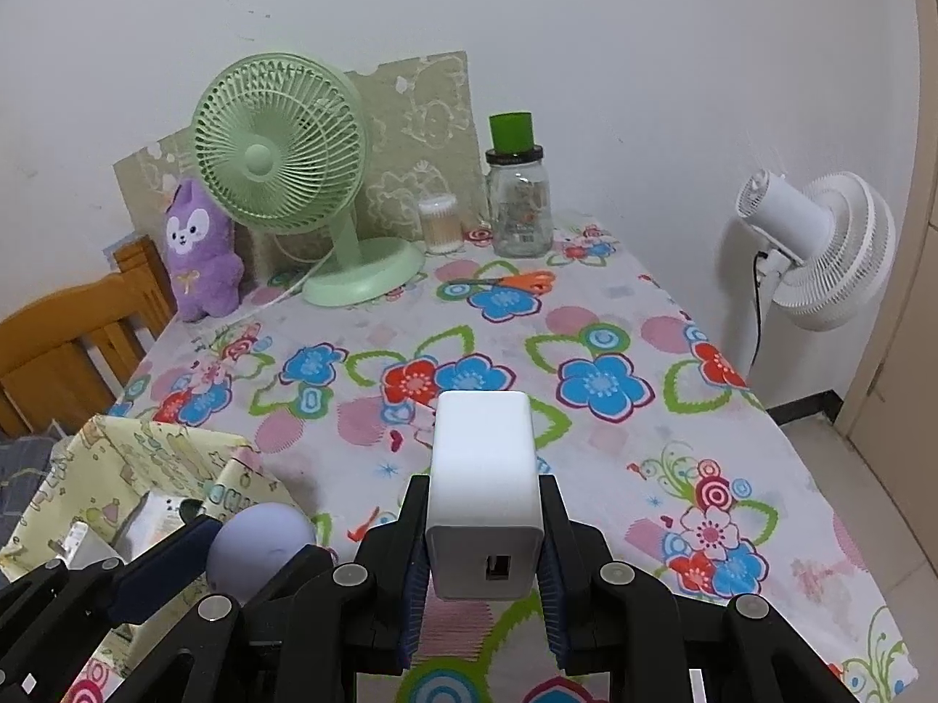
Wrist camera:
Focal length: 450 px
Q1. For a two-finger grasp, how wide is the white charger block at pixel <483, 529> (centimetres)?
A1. 2.5

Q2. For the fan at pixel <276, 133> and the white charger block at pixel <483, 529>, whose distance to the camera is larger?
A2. fan

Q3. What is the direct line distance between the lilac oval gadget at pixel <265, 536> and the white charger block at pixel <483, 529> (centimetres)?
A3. 8.5

